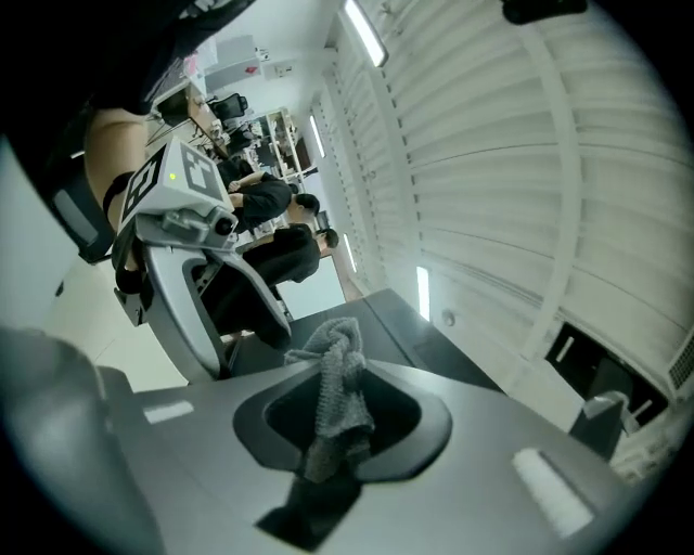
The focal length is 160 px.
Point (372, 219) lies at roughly 3.48 m from the camera.
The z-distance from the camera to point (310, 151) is 3.99 m.
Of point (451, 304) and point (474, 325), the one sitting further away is point (451, 304).
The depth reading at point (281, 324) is 0.14 m.
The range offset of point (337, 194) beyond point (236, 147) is 2.40 m.
